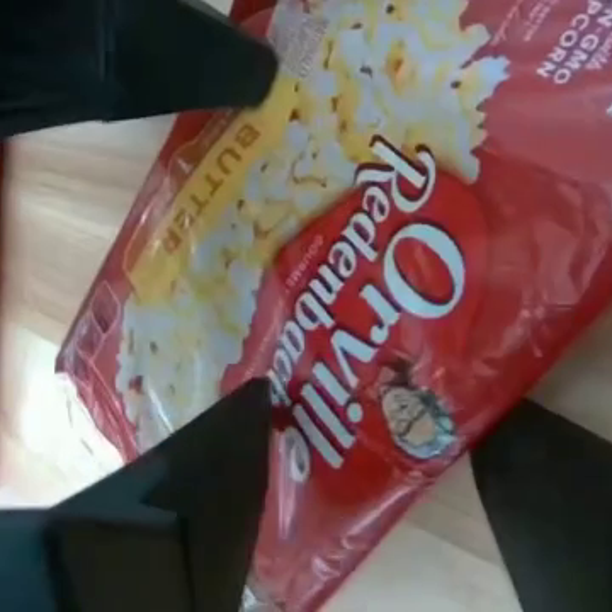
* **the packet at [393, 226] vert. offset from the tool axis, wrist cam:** Up 35 millimetres.
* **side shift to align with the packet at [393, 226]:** Right 4 millimetres.
